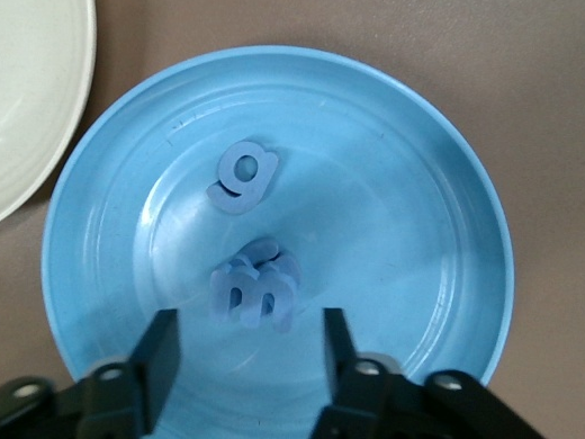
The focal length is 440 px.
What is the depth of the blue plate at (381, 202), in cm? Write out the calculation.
Physical span: about 19.3 cm
Opposite edges: (47, 310), (486, 174)
Span in the image = sqrt((486 - 47)^2 + (310 - 174)^2) = 460 px
Depth = focal length * physical span / span in the image = 440 * 19.3 / 460 = 18.5 cm
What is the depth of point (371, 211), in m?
0.197
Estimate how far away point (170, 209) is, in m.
0.206
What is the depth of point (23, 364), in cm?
23.2
